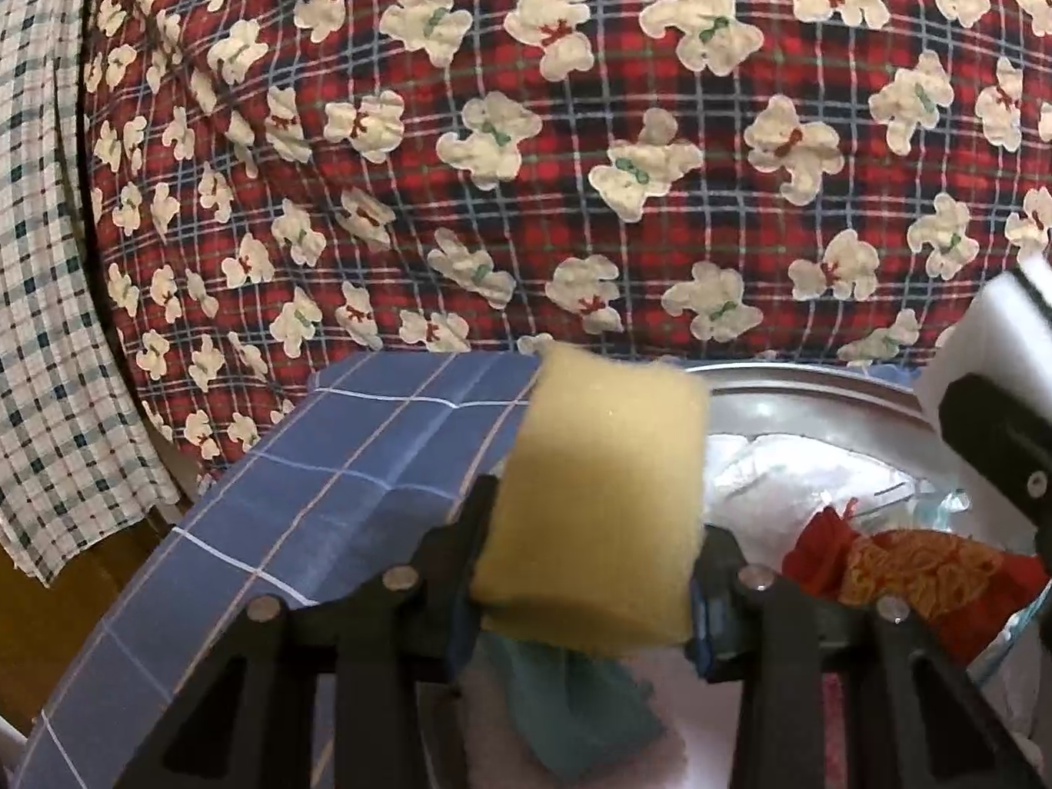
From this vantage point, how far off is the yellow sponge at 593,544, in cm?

Somewhere near 8.3 cm.

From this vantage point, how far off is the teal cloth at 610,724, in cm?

Somewhere near 10.1 cm.

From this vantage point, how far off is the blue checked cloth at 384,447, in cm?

Somewhere near 29.9 cm.

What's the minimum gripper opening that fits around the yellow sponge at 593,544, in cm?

Approximately 4.1 cm.

